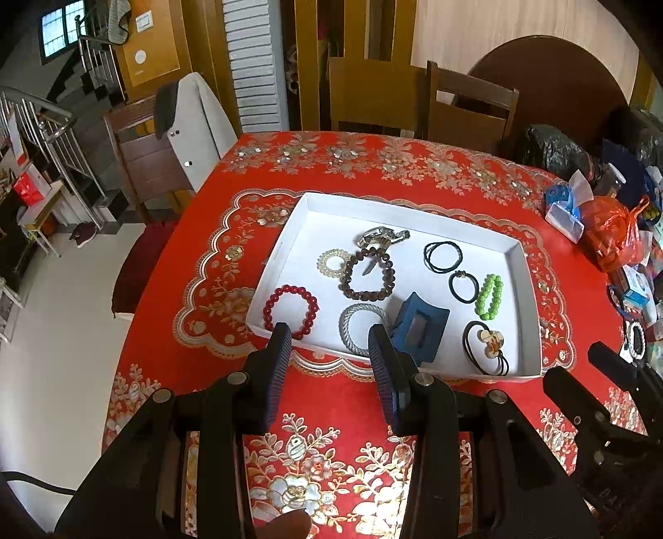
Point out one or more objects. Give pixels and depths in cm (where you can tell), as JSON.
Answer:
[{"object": "pale coil hair tie", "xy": [334, 260]}, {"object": "shallow white tray", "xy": [398, 212], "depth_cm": 34.4}, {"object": "tabletop", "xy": [332, 174], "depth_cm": 43.8}, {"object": "shell-toned hair clip", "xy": [381, 239], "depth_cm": 33.1}, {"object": "green bead bracelet", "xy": [490, 297]}, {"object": "flower charm", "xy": [489, 344], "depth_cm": 25.1}]

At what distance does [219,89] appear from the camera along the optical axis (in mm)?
788

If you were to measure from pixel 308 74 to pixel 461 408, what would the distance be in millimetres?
1076

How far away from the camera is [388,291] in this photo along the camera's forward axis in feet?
0.971

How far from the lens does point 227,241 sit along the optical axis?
0.350 m

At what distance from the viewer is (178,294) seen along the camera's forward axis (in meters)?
0.299

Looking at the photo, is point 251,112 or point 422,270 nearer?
point 422,270

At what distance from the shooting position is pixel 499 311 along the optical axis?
0.280 m

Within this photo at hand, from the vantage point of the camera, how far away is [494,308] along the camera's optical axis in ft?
0.916

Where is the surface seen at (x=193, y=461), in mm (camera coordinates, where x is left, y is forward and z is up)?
(141, 184, -200)

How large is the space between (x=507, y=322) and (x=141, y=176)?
43.96 inches

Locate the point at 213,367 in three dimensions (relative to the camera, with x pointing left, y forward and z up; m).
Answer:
(0.127, 0.248, -0.106)

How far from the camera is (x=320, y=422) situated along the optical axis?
0.219 metres

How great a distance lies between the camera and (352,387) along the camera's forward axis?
0.788 feet

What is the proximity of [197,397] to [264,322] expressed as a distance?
203mm

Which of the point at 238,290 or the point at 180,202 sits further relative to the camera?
the point at 180,202

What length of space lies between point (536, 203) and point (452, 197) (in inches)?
9.83

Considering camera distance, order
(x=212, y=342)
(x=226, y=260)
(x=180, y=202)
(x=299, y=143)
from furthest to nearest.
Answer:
(x=180, y=202)
(x=299, y=143)
(x=226, y=260)
(x=212, y=342)
